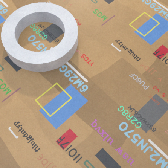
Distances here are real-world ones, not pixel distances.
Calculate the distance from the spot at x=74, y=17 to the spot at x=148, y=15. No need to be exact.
13 centimetres

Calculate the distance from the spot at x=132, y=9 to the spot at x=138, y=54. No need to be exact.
9 centimetres

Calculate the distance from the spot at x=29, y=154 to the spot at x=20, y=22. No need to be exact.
20 centimetres

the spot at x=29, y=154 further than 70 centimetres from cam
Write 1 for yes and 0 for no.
0

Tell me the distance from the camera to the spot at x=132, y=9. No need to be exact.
42 centimetres

